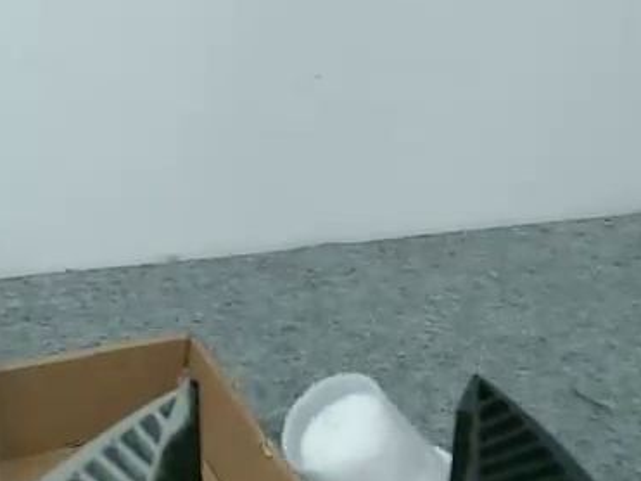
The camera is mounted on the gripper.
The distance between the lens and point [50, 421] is 35.5 cm.
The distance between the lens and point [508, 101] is 63.1 cm.
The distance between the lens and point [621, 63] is 67.0 cm.
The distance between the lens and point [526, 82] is 63.0 cm.
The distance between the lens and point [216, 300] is 51.3 cm.
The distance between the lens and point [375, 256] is 60.4 cm.
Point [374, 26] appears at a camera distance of 54.2 cm.
